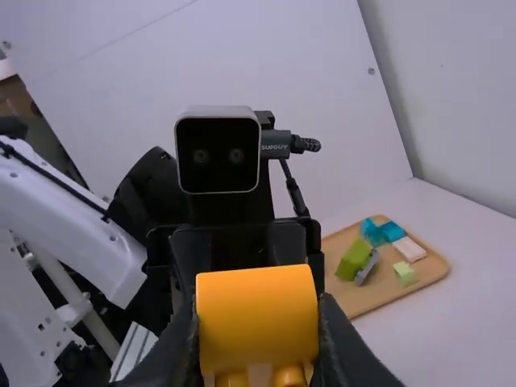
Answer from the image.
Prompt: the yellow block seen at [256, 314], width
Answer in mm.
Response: 31 mm

